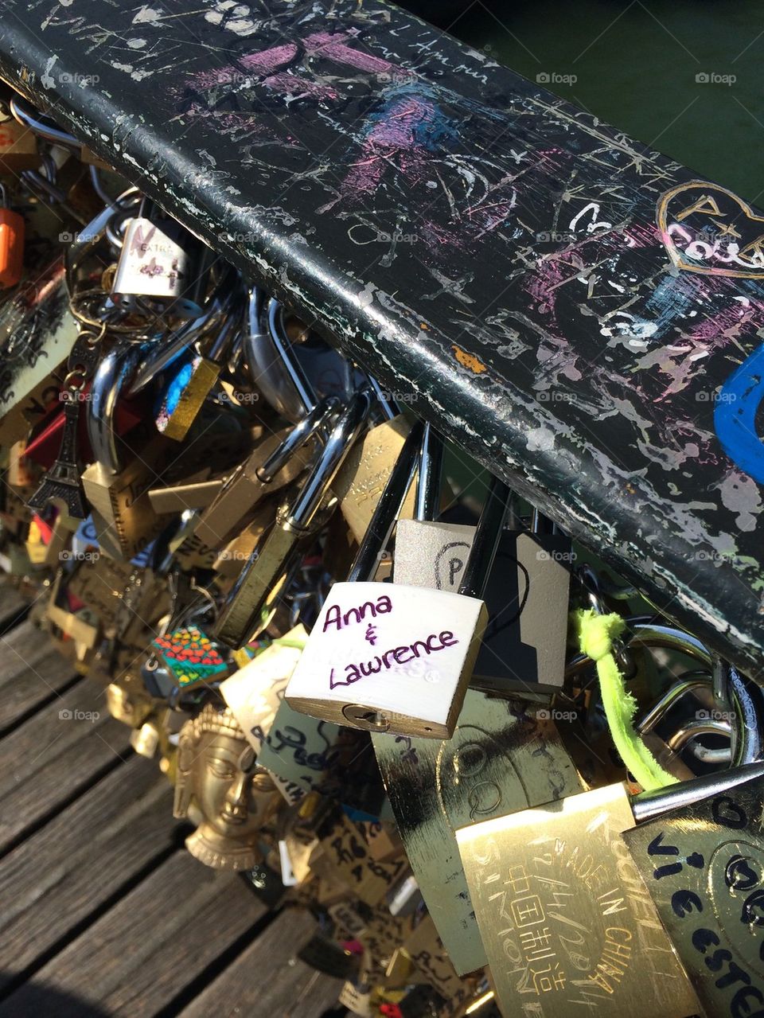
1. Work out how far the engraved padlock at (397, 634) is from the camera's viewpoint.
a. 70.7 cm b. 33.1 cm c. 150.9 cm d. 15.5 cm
b
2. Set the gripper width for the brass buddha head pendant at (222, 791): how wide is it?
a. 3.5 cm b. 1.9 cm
a
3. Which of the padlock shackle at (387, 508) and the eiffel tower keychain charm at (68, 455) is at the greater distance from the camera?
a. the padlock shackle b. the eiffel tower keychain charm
b
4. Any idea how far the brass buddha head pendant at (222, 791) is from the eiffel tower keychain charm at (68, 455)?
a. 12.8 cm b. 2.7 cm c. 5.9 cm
a
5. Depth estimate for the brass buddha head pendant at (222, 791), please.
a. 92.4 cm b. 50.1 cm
b
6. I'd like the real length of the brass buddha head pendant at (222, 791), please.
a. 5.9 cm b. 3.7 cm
a
